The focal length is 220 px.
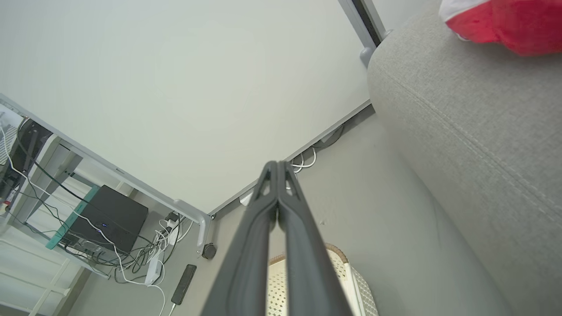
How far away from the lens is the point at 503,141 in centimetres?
16.6

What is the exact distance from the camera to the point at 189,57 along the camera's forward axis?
619mm

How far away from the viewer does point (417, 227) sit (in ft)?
1.579

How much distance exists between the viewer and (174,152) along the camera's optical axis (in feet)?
2.636

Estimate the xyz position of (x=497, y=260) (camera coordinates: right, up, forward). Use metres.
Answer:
(0.206, -0.100, 0.191)

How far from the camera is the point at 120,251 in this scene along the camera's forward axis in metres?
1.571

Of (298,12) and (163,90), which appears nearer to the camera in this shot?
(298,12)

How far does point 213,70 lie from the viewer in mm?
646

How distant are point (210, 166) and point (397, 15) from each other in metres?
0.802

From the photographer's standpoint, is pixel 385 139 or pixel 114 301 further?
pixel 114 301

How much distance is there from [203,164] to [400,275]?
722 mm

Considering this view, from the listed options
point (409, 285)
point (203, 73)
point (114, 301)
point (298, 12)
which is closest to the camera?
point (409, 285)

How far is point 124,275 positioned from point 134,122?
1347 mm

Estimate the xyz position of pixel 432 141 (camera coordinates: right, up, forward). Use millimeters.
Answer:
(176, 16, 243)

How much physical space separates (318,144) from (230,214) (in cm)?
53.9

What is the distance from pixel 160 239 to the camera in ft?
4.460

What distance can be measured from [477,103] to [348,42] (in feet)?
1.718

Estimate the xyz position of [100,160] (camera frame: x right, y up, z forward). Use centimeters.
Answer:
(-68.1, -1.9, 79.4)

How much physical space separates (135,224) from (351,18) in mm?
2212

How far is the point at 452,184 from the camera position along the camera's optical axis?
0.742 feet

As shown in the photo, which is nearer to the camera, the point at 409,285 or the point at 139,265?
the point at 409,285

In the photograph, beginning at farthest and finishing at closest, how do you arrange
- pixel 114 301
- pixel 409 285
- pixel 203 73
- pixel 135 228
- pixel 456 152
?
pixel 135 228
pixel 114 301
pixel 203 73
pixel 409 285
pixel 456 152

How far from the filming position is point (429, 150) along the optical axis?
25.4 cm
